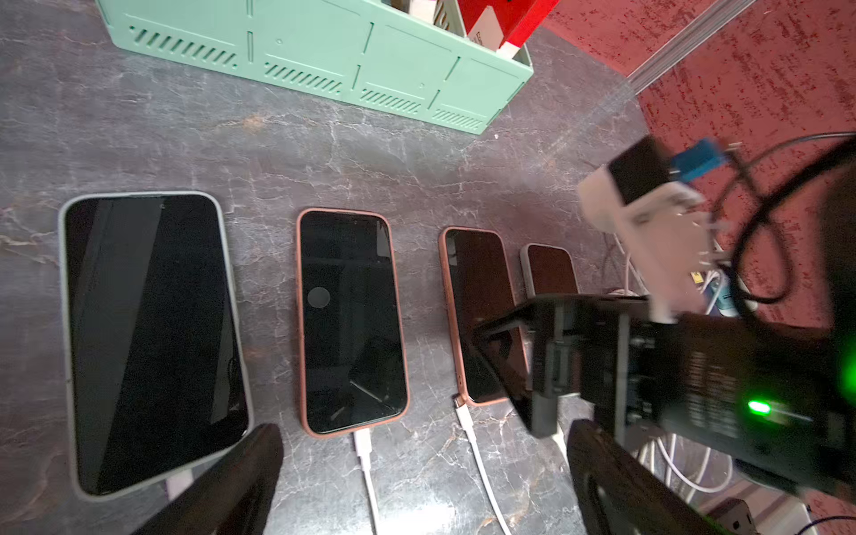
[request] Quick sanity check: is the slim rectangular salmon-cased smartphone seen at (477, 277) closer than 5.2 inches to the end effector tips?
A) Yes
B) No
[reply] B
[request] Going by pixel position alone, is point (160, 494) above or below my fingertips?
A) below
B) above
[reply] A
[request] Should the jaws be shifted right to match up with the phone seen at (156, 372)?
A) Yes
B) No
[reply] B
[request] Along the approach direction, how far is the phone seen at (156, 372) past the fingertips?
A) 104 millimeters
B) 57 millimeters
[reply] B
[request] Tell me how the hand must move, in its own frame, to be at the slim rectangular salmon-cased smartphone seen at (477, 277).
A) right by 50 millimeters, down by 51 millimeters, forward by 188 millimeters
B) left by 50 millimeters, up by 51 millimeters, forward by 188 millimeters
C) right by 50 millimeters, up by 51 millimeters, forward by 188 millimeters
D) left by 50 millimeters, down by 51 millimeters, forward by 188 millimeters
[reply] A
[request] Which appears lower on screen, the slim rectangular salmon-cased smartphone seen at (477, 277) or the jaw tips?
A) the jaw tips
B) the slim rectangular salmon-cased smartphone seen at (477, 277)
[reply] A
